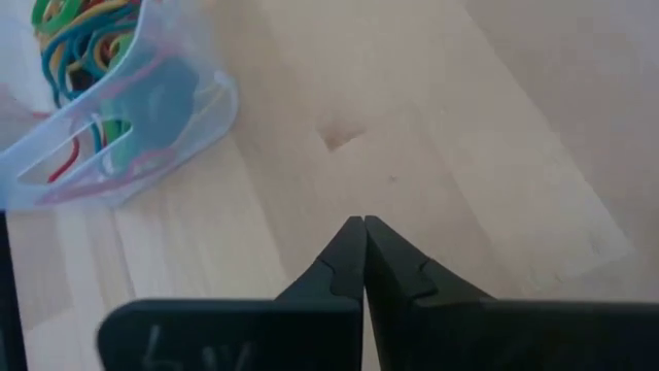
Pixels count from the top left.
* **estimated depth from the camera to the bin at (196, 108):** 19.1cm
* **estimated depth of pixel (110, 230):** 20.7cm
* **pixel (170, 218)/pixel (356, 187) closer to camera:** pixel (356, 187)
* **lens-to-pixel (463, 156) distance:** 15.6cm
